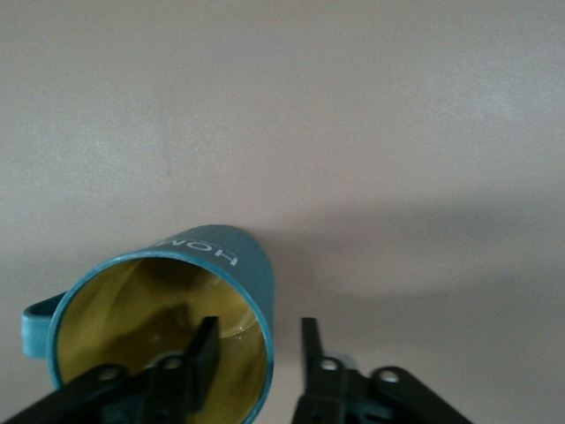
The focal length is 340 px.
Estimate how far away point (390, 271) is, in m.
0.216
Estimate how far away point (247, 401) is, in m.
0.144
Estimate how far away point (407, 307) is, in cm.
21.8
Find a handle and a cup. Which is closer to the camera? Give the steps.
Handle: pixel (36, 317), depth ≈ 14.0 cm
Cup: pixel (136, 309), depth ≈ 18.2 cm
Compare the depths: 14.0 < 18.2
Closer to the camera: handle
